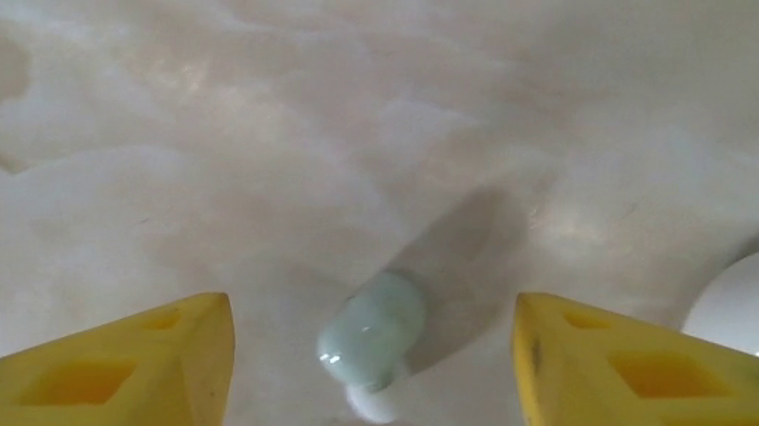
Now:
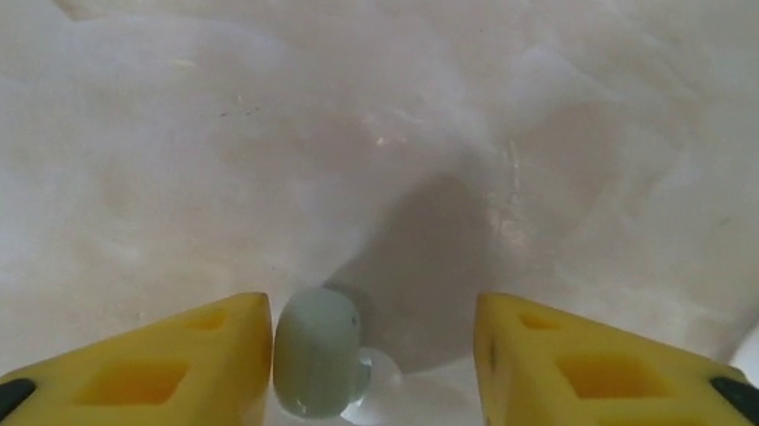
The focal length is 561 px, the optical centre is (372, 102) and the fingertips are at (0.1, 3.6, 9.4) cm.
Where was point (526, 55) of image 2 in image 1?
[387, 107]
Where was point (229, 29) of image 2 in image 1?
[133, 151]
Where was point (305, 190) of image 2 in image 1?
[222, 267]
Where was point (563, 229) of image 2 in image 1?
[476, 244]
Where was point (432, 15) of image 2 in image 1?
[294, 96]
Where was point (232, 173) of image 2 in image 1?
[161, 267]
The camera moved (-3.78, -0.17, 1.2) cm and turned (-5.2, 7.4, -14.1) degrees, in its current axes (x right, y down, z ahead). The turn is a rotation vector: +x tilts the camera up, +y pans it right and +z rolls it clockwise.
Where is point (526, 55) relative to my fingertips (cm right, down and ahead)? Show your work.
Same point in image 1: (387, 107)
Lens distortion: small
Corrected for the turn = (387, 107) rotated by (5.2, -7.4, 14.1) degrees = (320, 51)
Shift in x = 320 − 526 = -206 px
Pixels from centre = 320 − 372 = -52 px
Depth = (focal length × move right − pixels from centre × move ahead) ÷ shift = (561 × (-3.78) − (-52) × 1.2) ÷ (-206) = (-2120.58 − (-62.4)) ÷ (-206) = -2058.18 ÷ (-206) = 10.0 cm
Right of the camera = (x − centre x) × depth ÷ focal length = (526 − 372) × 10.0 ÷ 561 = 2.7 cm
Down from the camera = (y − centre y) × depth ÷ focal length = (55 − 102) × 10.0 ÷ 561 = -0.8 cm
Offset = (right, down, depth) − fingertips = (2.7, -0.8, 10.0) − (0.1, 3.6, 9.4) = (2.6, -4.4, 0.6) cm
Would closing now pinch that exact spot? no
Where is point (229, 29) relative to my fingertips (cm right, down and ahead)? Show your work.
Same point in image 1: (133, 151)
Lens distortion: small
Corrected for the turn = (133, 151) rotated by (5.2, -7.4, 14.1) degrees = (43, 29)
Shift in x = 43 − 229 = -186 px
Pixels from centre = 43 − 372 = -329 px
Depth = (focal length × move right − pixels from centre × move ahead) ÷ shift = (561 × (-3.78) − (-329) × 1.2) ÷ (-186) = (-2120.58 − (-394.8)) ÷ (-186) = -1725.78 ÷ (-186) = 9.3 cm
Right of the camera = (x − centre x) × depth ÷ focal length = (229 − 372) × 9.3 ÷ 561 = -2.4 cm
Down from the camera = (y − centre y) × depth ÷ focal length = (29 − 102) × 9.3 ÷ 561 = -1.2 cm
Offset = (right, down, depth) − fingertips = (-2.4, -1.2, 9.3) − (0.1, 3.6, 9.4) = (-2.5, -4.8, -0.1) cm
Would closing now pinch that exact spot? no
